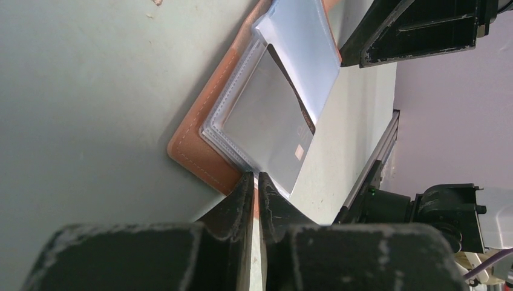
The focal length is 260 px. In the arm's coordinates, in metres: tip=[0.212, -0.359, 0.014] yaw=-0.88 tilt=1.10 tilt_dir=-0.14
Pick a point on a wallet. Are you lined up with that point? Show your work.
Wallet: pixel (218, 166)
Where the gripper would land if it went straight down: (243, 174)
Error right in the image: about -0.028 m
Error up in the image: about 0.014 m
Image right, in the arm's axes = (cos(yaw), sin(yaw)) = (cos(-0.88), sin(-0.88)) = (0.637, -0.771)
Image up, in the arm's axes = (-sin(yaw), cos(yaw)) = (0.771, 0.637)
Move = error right * image right + error up * image up = -0.028 * (0.637, -0.771) + 0.014 * (0.771, 0.637) = (-0.007, 0.031) m
Goal = tip + move = (0.212, -0.359) + (-0.007, 0.031) = (0.205, -0.328) m
Length of the move = sqrt((-0.007)^2 + 0.031^2) = 0.032 m
Lined up (within 0.02 m)? 0.032 >= 0.02, so no
